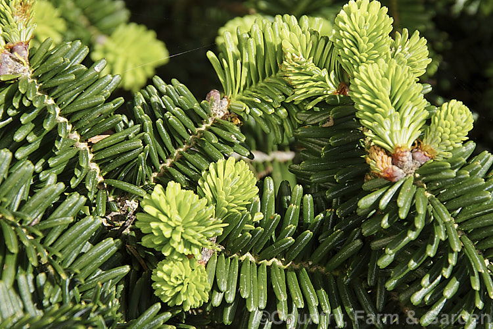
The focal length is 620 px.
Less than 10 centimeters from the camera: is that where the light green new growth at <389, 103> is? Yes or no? no
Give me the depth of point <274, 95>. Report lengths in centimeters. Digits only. 26.9
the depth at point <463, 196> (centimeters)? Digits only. 23.6
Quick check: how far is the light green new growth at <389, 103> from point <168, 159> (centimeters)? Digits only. 9.7
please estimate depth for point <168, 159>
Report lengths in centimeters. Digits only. 27.0
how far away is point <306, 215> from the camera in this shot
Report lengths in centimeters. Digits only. 25.6
